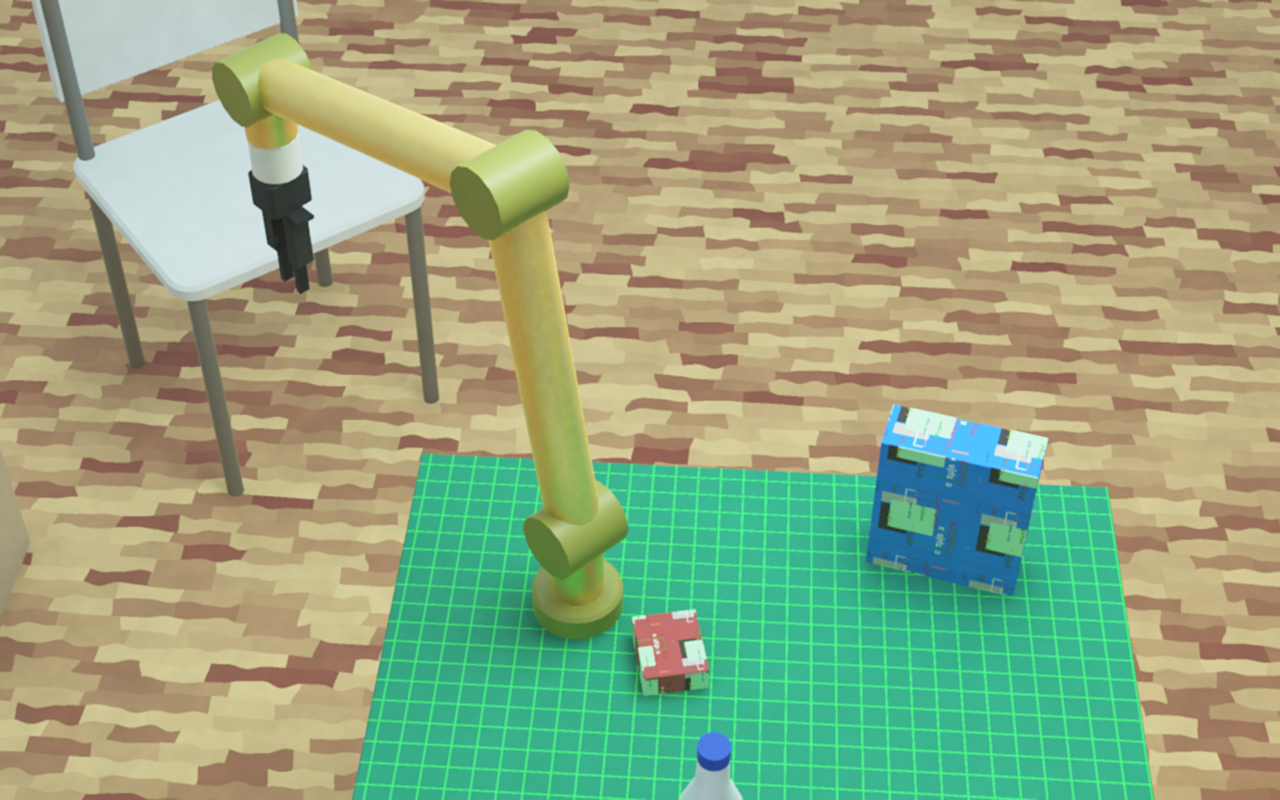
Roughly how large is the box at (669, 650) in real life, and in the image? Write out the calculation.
True span ≈ 8.7 cm
Edge pixels: (665, 613), (675, 691)
Span in pixels = sqrt((675 - 665)^2 + (691 - 613)^2) = 79 px
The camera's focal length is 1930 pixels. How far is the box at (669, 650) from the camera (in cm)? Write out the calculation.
Depth = focal length * true span / span in pixels = 1930 * 8.7 / 79 = 212.5 cm
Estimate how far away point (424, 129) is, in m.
1.840
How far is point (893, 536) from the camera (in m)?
2.115
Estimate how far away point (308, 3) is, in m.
4.272
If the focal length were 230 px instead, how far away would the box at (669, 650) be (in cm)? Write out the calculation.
Depth = focal length * true span / span in pixels = 230 * 8.7 / 79 = 25.3 cm
